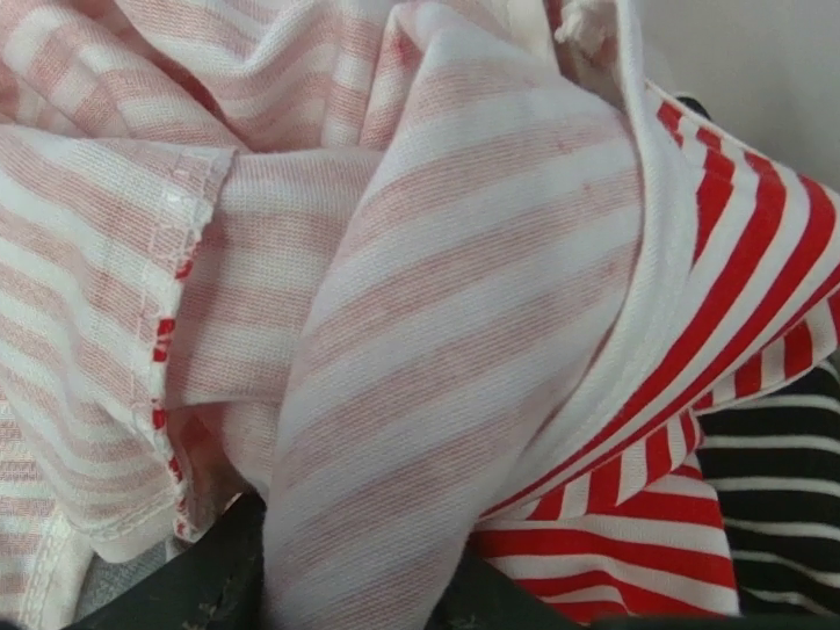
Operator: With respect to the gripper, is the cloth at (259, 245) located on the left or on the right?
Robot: left
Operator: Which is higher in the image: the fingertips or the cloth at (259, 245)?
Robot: the cloth at (259, 245)
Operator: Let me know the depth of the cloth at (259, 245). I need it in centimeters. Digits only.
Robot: 10.0
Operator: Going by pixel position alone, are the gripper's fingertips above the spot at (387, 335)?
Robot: no
